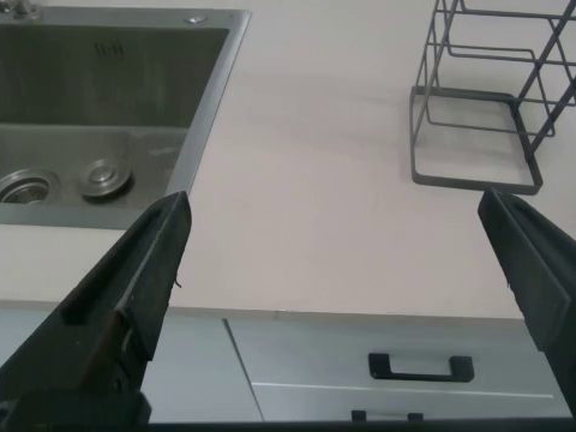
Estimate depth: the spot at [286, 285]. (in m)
0.296 m.

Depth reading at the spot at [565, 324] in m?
0.082 m.

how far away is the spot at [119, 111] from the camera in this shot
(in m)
0.663 m.

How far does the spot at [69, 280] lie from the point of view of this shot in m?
0.310 m.

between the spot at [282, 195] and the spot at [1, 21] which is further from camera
The spot at [1, 21].

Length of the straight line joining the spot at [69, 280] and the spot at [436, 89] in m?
0.407 m.

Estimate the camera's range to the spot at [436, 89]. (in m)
0.428 m.

